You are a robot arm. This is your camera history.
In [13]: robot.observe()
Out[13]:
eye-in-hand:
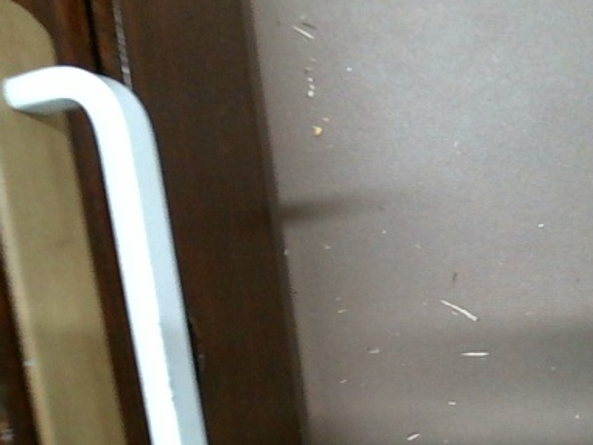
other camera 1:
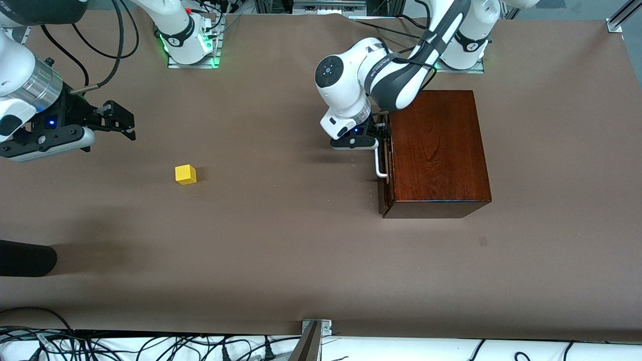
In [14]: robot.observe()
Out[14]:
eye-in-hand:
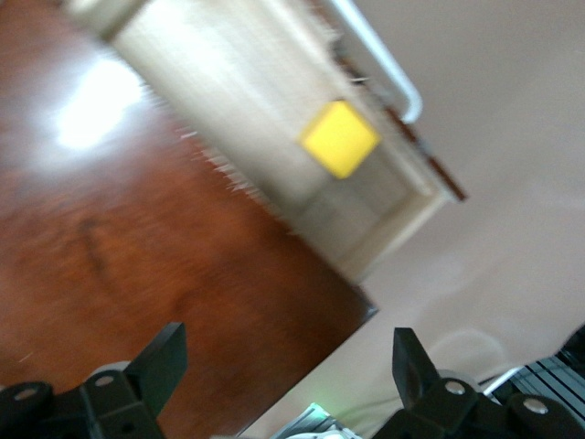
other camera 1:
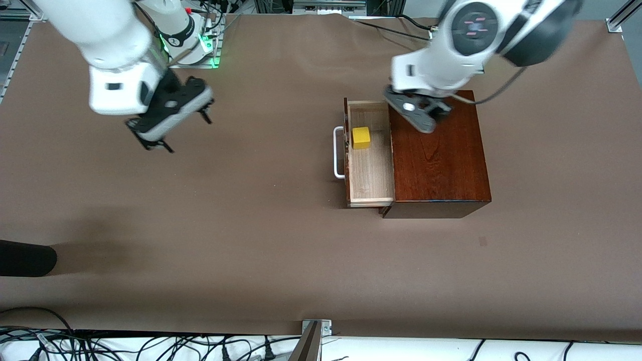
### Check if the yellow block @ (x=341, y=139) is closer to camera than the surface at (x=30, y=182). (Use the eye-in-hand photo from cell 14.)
Nope

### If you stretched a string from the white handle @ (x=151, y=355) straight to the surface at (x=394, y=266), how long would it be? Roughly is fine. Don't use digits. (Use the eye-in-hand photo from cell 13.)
Sixteen centimetres

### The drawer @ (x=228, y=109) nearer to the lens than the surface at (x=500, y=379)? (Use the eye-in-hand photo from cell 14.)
Yep

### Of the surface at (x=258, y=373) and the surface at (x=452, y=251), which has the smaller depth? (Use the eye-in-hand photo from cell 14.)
The surface at (x=258, y=373)

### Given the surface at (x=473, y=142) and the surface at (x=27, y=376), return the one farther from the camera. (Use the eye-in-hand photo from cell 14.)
The surface at (x=473, y=142)

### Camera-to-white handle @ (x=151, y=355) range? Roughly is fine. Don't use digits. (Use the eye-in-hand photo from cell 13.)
Fourteen centimetres

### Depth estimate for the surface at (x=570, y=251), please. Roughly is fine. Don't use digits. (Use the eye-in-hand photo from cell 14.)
Sixty-one centimetres

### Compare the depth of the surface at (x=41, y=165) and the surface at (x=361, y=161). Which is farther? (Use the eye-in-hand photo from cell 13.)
The surface at (x=361, y=161)

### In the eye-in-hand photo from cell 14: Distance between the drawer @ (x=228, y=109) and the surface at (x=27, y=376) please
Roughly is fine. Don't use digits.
Twenty-nine centimetres

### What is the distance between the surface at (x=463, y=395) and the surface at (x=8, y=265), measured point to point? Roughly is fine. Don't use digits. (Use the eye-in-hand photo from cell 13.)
Twenty-one centimetres

